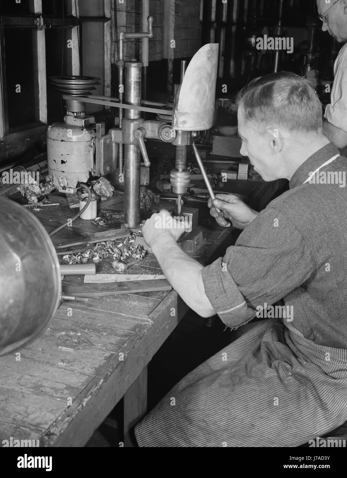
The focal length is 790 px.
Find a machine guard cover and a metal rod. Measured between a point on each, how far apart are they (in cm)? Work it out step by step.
Machine guard cover: pixel (198, 91), depth ≈ 171.3 cm
Metal rod: pixel (203, 173), depth ≈ 180.2 cm
Difference across the image ≈ 17.0 cm
Depth difference = 180.2 - 171.3 = 8.9 cm
Distance = √(difference across the image² + depth difference²) = √(17.0² + 8.9²) = 19.2 cm
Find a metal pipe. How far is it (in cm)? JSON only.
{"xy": [133, 148], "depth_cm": 182.8}
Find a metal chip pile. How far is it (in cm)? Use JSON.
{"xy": [108, 252], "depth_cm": 174.7}
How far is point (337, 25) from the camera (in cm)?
234.3
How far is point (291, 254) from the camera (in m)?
1.486
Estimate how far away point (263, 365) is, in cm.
160.6
